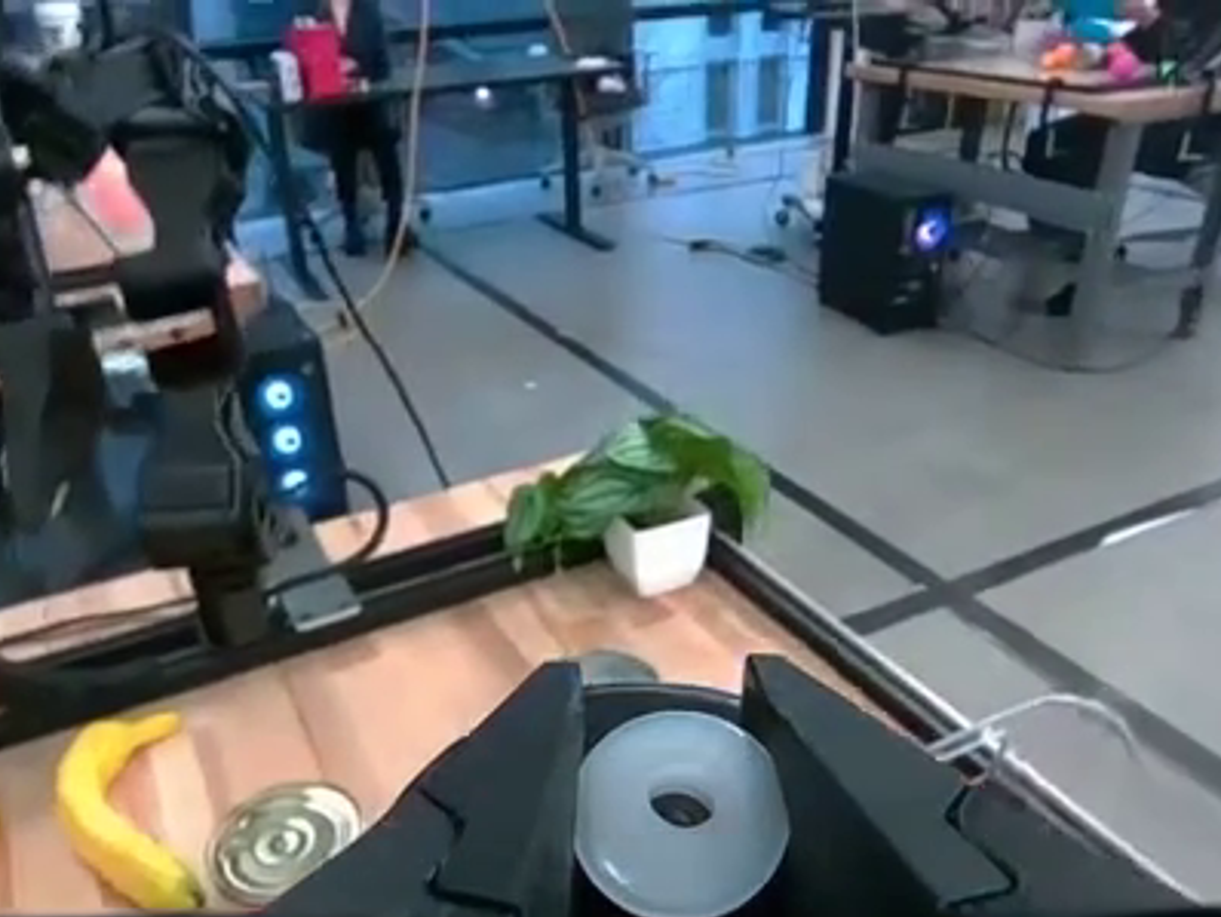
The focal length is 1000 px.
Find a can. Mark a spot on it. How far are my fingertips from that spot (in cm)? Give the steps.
Where the fingertips would meet: at (684, 711), depth ~ 10.9 cm
Can: at (289, 829), depth ~ 54.8 cm
Ahead = object depth - fingertip depth = 54.8 - 10.9 = 43.9 cm
Right of the fingertips ~ -17.4 cm
Down from the fingertips ~ 14.0 cm
Straight-line distance = sqrt(ahead**2 + right**2 + down**2) = sqrt(43.9**2 + (-17.4)**2 + 14.0**2) = 49.3 cm
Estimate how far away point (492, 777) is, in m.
0.08
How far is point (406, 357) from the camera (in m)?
3.67
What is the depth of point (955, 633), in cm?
214.7
